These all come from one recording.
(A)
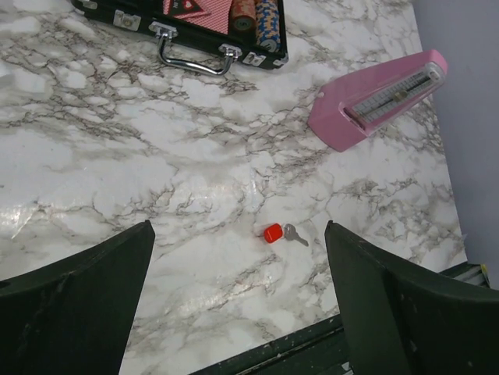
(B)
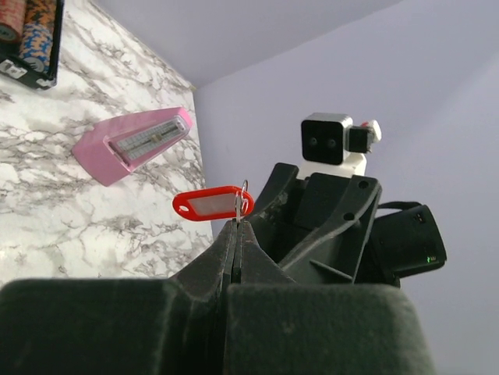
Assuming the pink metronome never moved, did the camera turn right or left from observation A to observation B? Right
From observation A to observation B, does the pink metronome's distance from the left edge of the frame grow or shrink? Shrink
